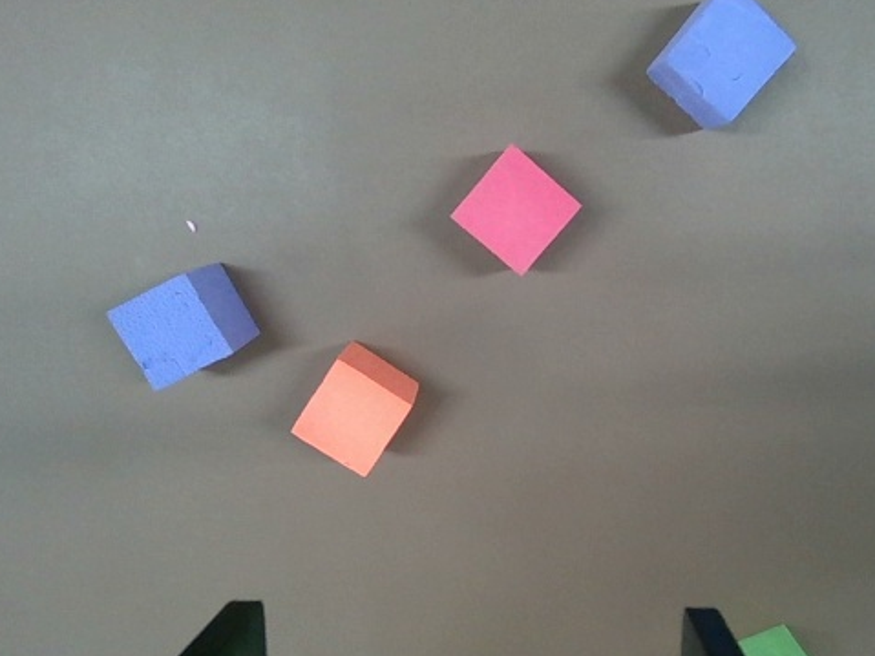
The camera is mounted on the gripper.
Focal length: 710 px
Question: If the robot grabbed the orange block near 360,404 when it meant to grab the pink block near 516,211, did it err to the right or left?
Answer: Left

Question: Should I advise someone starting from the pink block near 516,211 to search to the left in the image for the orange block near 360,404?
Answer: Yes

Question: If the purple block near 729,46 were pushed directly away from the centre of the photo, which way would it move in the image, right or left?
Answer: Right

